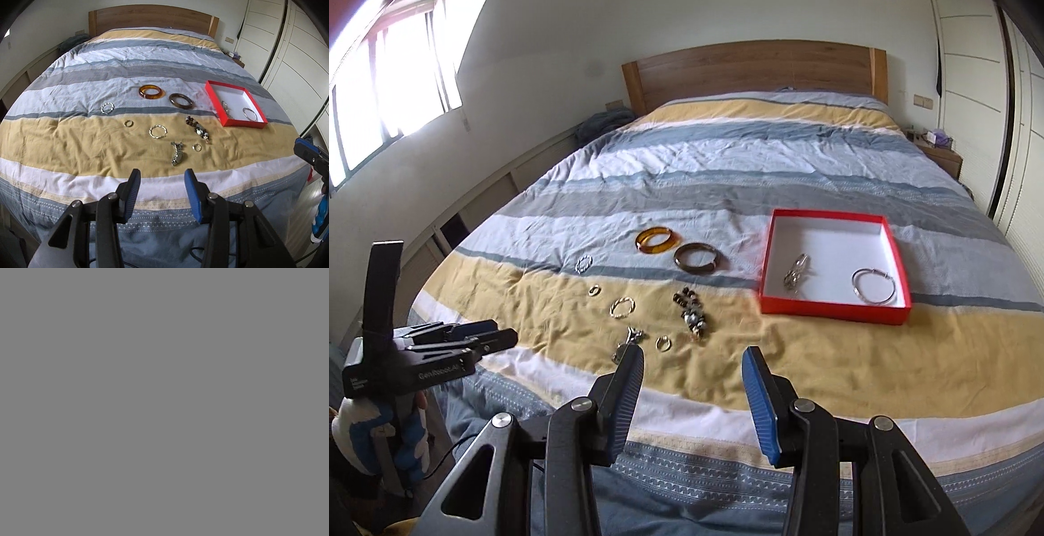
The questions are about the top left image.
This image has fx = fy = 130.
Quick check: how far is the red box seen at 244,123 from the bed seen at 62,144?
Roughly 52.5cm
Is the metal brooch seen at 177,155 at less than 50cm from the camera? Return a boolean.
True
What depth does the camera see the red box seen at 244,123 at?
Roughly 33.5cm
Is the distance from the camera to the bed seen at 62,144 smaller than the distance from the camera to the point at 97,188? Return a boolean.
False
